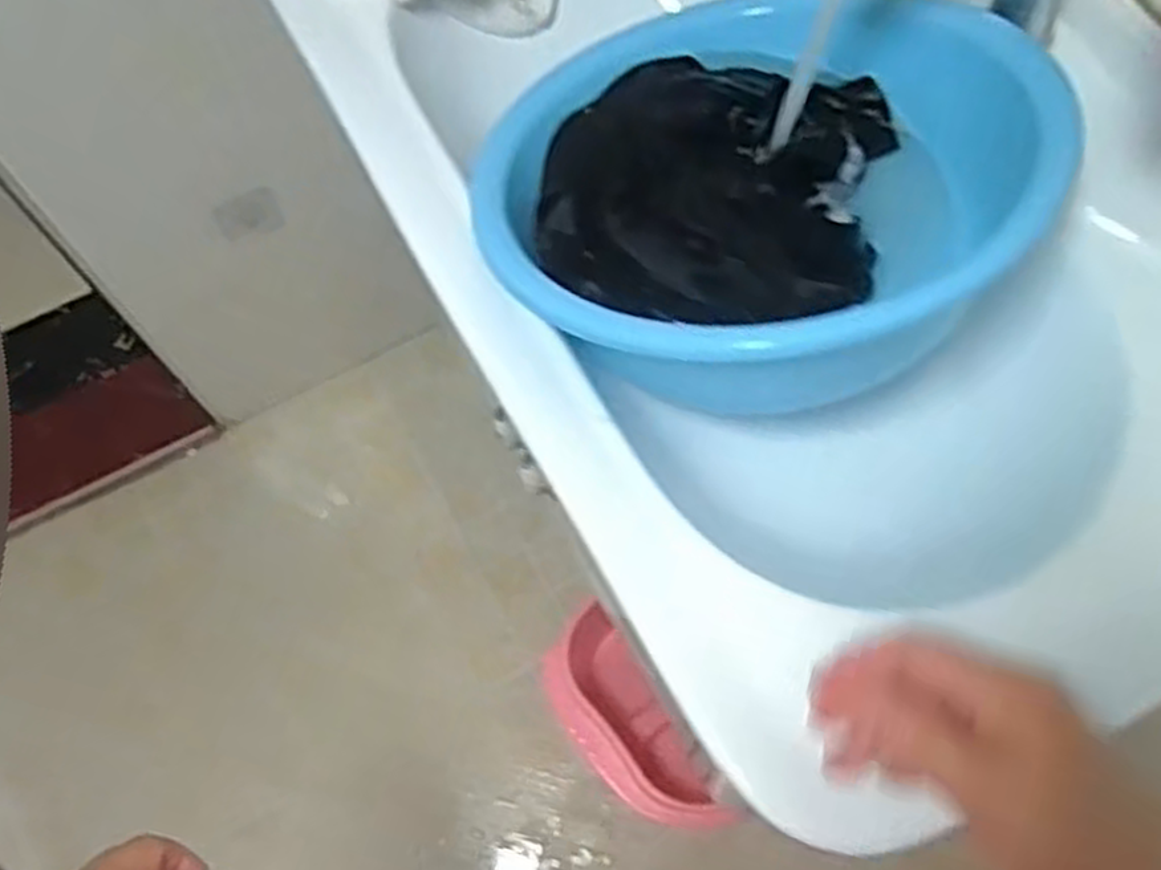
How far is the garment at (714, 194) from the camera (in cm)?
66.3
